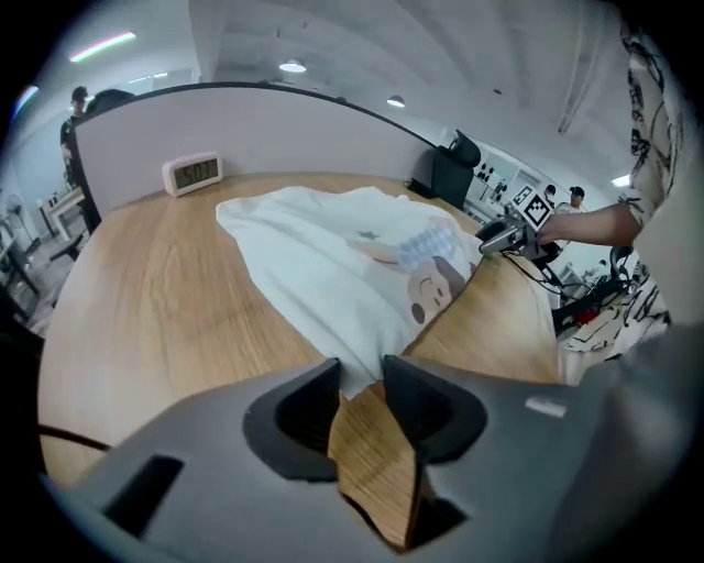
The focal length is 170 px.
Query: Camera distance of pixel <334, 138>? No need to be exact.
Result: 46 cm.
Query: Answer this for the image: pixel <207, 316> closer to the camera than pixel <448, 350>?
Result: Yes.
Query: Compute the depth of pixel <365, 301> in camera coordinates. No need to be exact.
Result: 14 cm.
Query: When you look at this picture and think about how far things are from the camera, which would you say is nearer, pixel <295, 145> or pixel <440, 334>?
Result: Pixel <440, 334>.
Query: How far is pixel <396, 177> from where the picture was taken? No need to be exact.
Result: 78 cm.
